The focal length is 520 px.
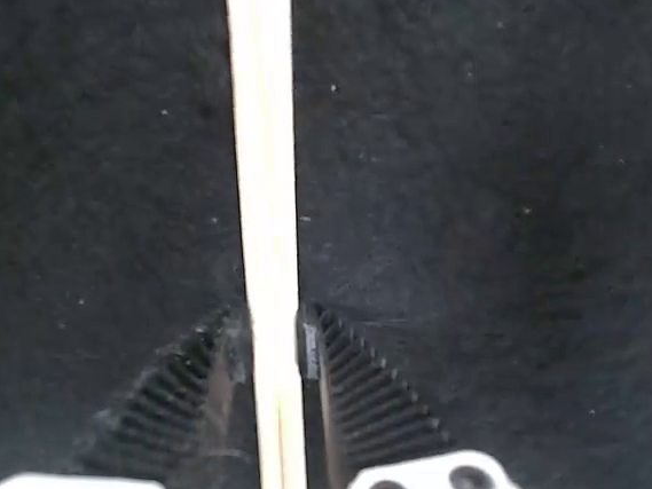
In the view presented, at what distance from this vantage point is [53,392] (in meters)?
0.121

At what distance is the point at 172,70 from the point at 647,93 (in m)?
0.095

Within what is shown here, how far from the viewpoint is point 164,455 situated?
8.6cm

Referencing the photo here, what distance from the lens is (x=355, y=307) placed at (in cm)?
11.9

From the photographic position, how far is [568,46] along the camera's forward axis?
0.102 metres

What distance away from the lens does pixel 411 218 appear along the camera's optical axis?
113 millimetres

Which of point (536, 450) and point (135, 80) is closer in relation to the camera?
point (135, 80)

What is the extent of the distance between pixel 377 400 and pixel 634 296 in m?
0.069

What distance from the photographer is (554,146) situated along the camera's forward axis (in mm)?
110

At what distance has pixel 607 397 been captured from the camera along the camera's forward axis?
133 mm

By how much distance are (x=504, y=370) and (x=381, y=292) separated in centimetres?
3.8

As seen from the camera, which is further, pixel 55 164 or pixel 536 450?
pixel 536 450

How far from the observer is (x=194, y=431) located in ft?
0.301

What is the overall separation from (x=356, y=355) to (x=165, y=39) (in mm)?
73

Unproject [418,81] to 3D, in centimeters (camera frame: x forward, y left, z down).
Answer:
(10.3, -1.8, -3.2)

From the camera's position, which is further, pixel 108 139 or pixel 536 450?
pixel 536 450

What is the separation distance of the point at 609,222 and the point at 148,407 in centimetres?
10.3

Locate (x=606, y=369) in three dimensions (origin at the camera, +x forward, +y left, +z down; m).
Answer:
(0.130, -0.068, 0.030)

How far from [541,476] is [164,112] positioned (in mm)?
130

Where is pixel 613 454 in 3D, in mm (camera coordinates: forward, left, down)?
(139, -75, 55)

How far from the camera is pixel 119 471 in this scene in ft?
0.269
